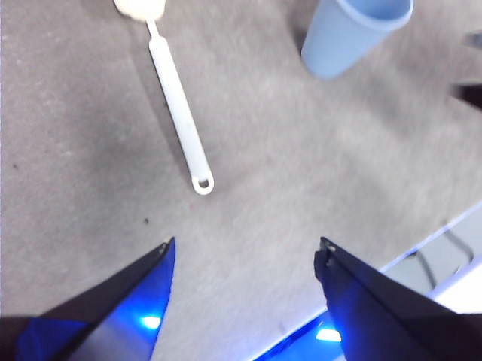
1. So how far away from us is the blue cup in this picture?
32.8 cm
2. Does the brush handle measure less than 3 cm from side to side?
yes
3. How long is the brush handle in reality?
17.8 cm
